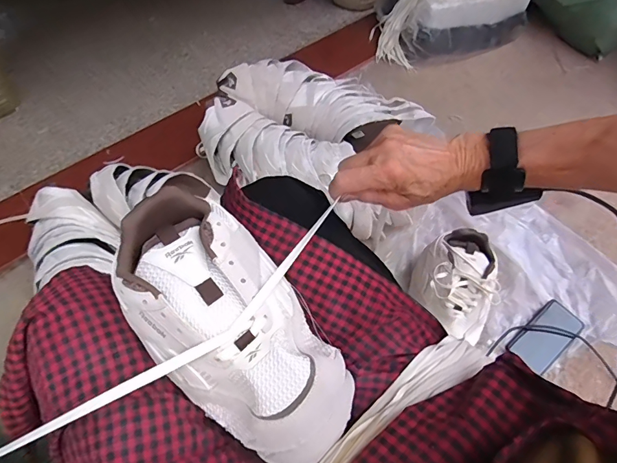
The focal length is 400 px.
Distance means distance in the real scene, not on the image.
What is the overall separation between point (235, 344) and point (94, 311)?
133mm

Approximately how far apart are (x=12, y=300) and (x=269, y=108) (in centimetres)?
66.4

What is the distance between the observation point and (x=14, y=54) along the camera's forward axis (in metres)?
1.441

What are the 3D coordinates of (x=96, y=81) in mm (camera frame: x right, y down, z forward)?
(-661, -466, 1275)

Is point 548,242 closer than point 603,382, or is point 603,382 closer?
point 603,382

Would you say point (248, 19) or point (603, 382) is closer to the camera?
point (603, 382)

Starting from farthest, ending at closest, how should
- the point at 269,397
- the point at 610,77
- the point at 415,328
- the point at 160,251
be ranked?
the point at 610,77 → the point at 415,328 → the point at 160,251 → the point at 269,397

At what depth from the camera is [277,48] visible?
1283 mm

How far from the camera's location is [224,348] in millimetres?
316

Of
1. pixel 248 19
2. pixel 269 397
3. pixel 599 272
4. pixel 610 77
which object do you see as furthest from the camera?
pixel 248 19

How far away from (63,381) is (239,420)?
142mm

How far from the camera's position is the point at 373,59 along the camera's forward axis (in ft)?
3.964

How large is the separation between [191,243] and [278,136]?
1.822 feet

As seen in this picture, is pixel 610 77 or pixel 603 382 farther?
pixel 610 77

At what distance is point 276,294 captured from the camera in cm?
34.9

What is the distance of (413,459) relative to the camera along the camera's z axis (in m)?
0.273

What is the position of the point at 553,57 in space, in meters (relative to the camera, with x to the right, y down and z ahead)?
(0.728, -0.515, 1.176)

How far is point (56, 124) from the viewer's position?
1.158 m

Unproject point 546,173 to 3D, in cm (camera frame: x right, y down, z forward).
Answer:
(20.8, -5.0, 34.7)

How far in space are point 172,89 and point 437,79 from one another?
76.8cm

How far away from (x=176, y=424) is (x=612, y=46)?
1478 mm

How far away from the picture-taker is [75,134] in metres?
1.115

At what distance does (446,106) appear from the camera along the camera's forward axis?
1129 millimetres
